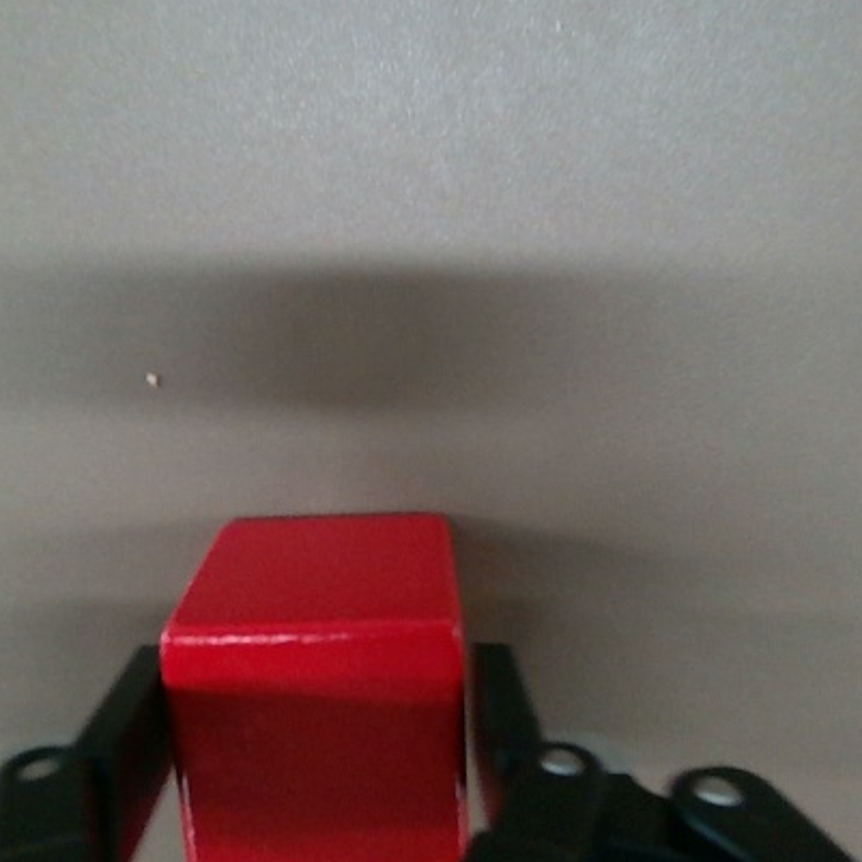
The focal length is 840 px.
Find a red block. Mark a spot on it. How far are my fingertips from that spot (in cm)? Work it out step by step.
Where the fingertips would meet: at (321, 687), depth ≈ 16.4 cm
Red block: at (312, 641), depth ≈ 13.5 cm
Forward = object depth − fingertip depth = 13.5 − 16.4 = -2.9 cm
Right of the fingertips ≈ 0.0 cm
Down from the fingertips ≈ -1.8 cm
Straight-line distance = √(forward² + right² + down²) = √((-2.9)² + 0.0² + (-1.8)²) = 3.4 cm
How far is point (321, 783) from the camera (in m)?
0.140
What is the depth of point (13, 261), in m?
0.169
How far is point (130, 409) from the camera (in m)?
0.175
